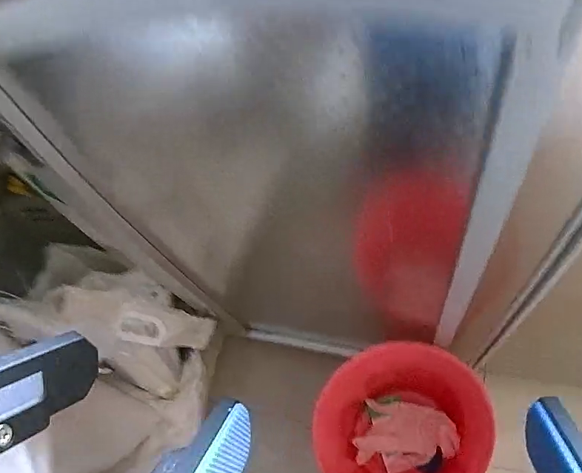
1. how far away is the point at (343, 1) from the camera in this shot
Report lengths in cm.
12.0 centimetres, roughly.
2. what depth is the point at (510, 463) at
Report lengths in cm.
Looks like 57.6 centimetres.
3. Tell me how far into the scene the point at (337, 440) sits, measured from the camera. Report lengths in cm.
Roughly 53.1 centimetres from the viewpoint.
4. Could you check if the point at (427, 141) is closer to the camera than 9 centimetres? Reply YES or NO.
NO.
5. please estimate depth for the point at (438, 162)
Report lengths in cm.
The depth is 18.8 centimetres.
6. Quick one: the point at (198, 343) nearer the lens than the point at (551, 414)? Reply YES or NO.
NO.
